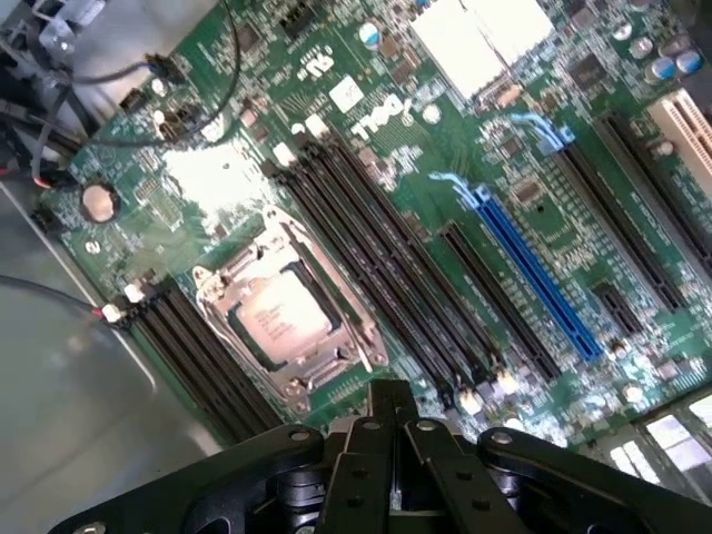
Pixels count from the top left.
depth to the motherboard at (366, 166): 21.2 cm
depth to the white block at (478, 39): 18.2 cm
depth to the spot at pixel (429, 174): 20.8 cm
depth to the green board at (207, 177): 23.2 cm
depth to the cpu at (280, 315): 23.1 cm
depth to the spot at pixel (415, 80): 20.1 cm
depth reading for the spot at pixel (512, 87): 19.3 cm
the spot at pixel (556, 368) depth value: 20.6 cm
